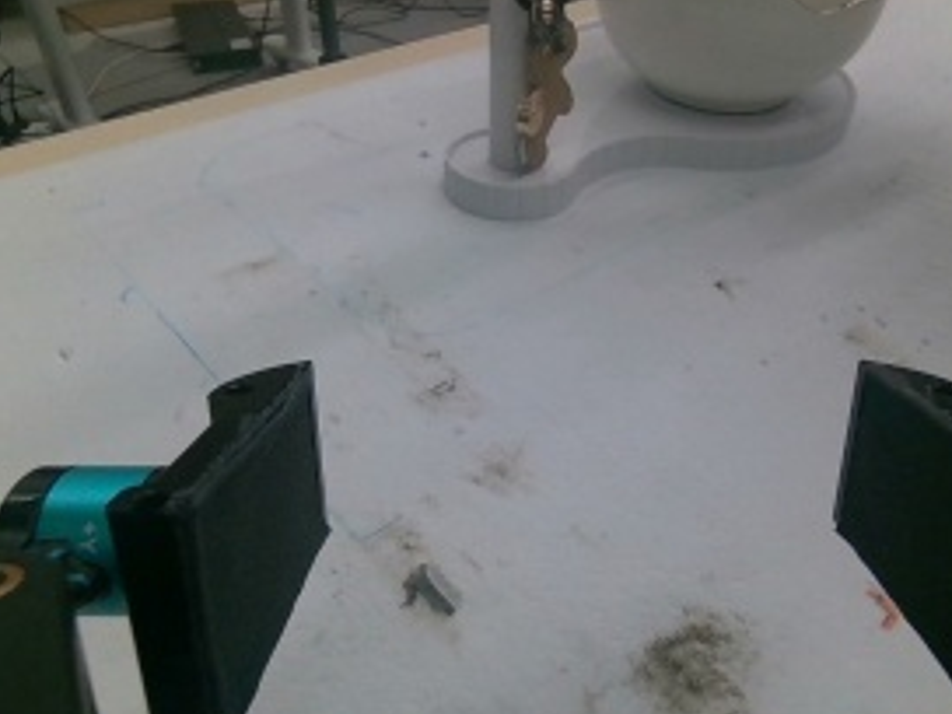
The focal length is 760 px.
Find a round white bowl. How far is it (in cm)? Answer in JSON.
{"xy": [729, 43], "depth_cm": 32.7}
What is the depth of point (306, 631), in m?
0.18
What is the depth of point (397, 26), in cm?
218.3
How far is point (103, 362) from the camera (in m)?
0.25
